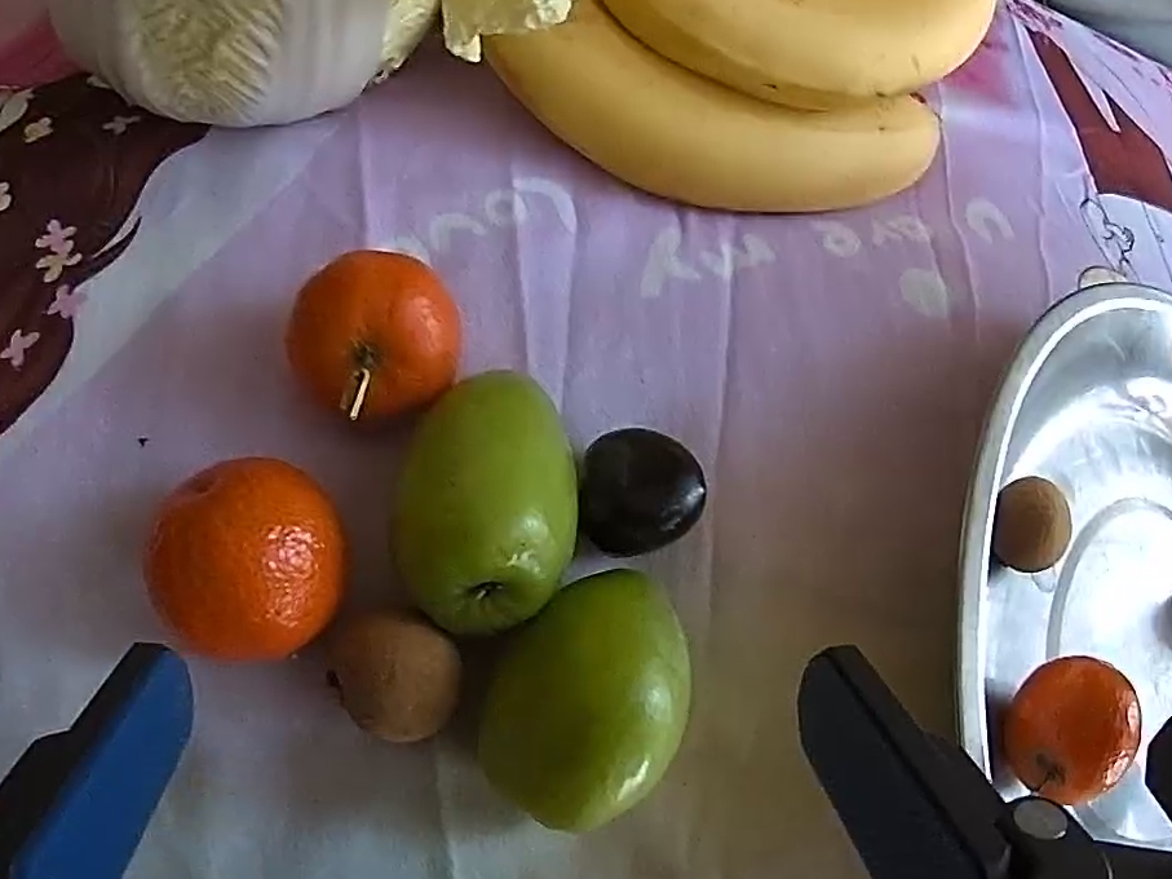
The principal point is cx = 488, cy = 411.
> The camera defines the axes x right, y down, z forward. What's the position of the tangerine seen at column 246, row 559 relative to it in mm?
[-43, 22, 133]
